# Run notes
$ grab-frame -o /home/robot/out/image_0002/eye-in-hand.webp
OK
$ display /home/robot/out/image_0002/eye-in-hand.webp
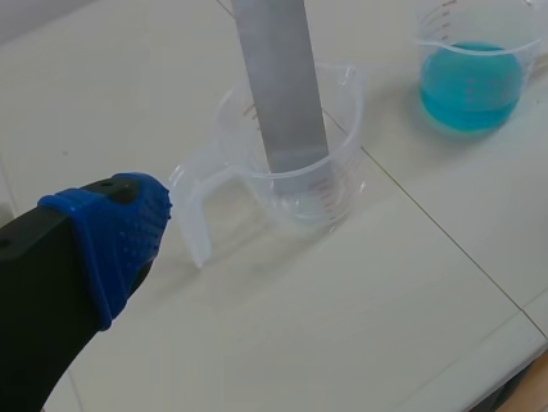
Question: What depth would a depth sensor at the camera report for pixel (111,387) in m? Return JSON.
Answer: {"result_m": 0.320}

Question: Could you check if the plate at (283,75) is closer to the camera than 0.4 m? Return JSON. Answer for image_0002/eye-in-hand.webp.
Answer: {"result": true}

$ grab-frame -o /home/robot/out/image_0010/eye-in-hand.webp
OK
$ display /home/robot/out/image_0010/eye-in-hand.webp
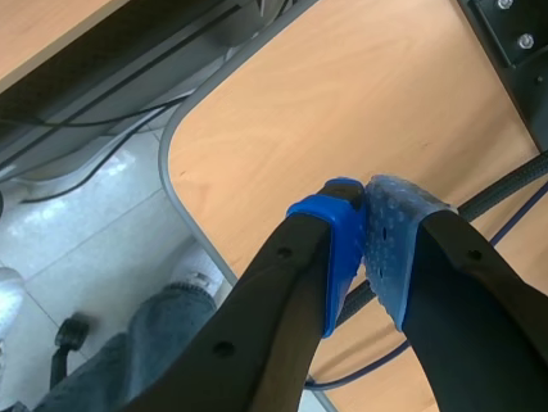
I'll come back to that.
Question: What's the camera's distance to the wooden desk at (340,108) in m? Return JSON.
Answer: {"result_m": 0.344}

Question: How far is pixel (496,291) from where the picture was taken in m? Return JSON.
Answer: {"result_m": 0.077}

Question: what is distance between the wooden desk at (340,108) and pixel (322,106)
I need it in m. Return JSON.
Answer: {"result_m": 0.013}

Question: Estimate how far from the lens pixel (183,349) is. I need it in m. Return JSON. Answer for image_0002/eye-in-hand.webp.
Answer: {"result_m": 0.325}

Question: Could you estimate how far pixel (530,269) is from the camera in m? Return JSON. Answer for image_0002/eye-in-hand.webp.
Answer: {"result_m": 0.307}

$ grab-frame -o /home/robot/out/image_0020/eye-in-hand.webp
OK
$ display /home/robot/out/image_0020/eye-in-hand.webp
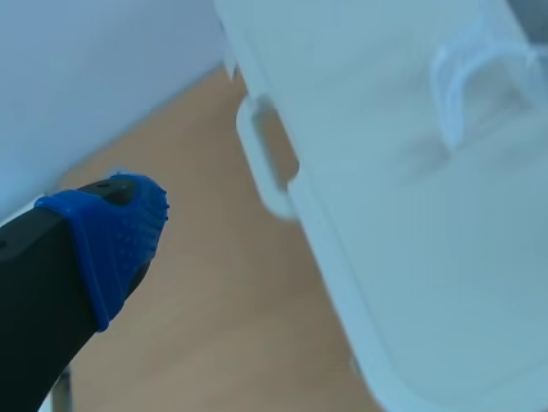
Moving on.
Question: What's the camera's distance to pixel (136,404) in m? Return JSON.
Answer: {"result_m": 0.665}

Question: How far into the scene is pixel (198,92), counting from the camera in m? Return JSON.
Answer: {"result_m": 0.867}

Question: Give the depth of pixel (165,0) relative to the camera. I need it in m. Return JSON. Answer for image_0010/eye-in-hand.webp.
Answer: {"result_m": 0.489}

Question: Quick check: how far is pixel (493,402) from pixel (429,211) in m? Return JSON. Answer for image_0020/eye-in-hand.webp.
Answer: {"result_m": 0.125}

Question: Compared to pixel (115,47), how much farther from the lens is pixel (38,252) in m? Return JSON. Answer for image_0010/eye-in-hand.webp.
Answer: {"result_m": 0.632}

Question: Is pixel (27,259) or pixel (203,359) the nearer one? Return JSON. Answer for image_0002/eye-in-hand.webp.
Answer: {"result": "pixel (27,259)"}

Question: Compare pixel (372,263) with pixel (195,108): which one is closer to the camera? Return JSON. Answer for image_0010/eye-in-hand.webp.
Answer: {"result": "pixel (372,263)"}

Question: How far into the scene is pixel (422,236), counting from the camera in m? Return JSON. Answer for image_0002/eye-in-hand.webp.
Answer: {"result_m": 0.335}

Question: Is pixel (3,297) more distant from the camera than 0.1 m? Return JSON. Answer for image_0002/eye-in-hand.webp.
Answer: {"result": false}

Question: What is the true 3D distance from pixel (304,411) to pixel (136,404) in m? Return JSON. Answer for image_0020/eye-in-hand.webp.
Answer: {"result_m": 0.240}

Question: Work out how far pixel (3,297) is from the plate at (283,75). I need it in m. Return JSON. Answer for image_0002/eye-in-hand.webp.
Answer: {"result_m": 0.276}

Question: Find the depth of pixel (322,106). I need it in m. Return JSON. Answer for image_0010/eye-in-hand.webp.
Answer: {"result_m": 0.344}

